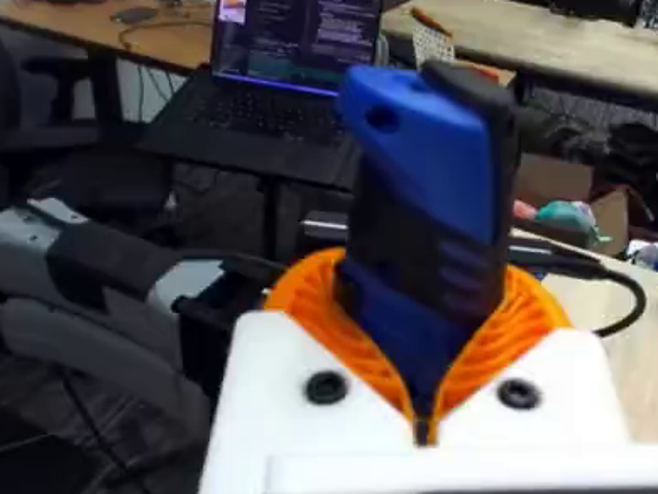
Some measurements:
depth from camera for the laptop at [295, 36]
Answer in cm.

Approx. 110.0 cm

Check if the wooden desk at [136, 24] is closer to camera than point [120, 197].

No

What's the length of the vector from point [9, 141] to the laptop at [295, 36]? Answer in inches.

Approx. 27.5 in

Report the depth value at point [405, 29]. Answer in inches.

Approx. 78.7 in

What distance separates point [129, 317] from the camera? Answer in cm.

Approx. 42.6 cm

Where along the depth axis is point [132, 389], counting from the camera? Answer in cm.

Approx. 46.4 cm

